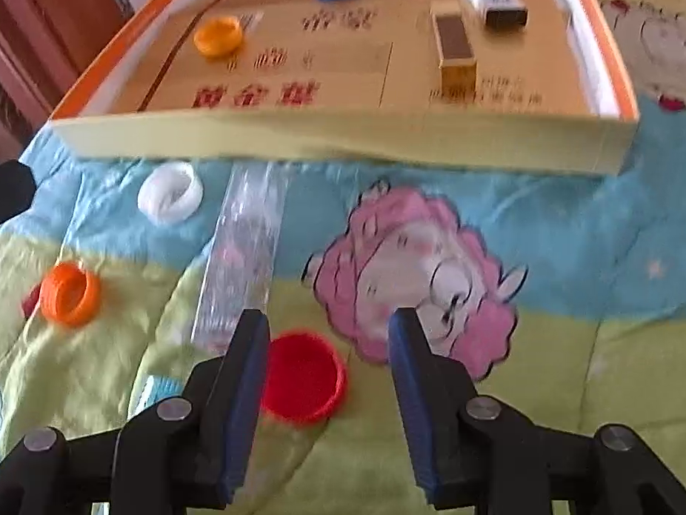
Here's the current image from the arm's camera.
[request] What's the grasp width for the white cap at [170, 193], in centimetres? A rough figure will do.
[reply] Best guess: 3 cm.
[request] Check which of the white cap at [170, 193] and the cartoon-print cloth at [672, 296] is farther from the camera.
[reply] The white cap is deeper.
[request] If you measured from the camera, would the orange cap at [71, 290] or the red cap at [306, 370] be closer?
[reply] The red cap is closest.
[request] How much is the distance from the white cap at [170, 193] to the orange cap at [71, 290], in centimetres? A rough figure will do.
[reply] I'd say 7 cm.
